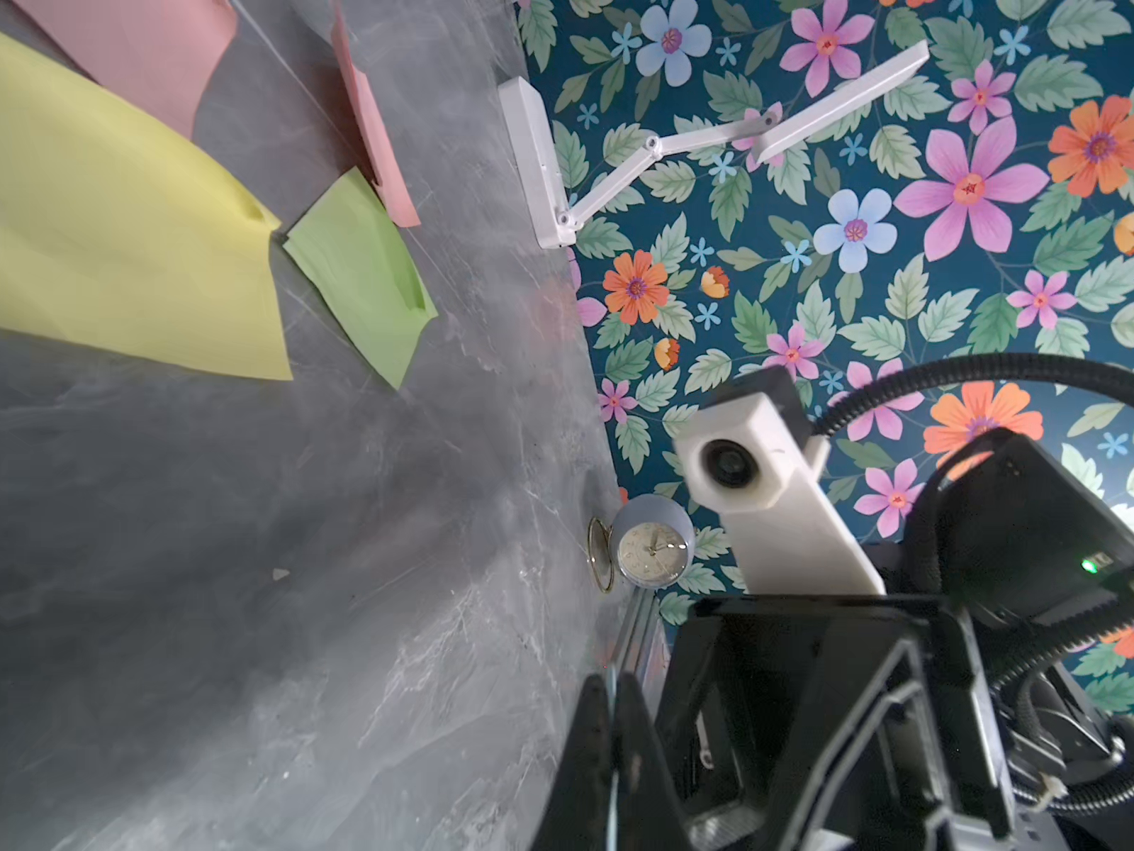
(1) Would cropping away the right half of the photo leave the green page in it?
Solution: Yes
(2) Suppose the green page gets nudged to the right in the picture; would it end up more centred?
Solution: Yes
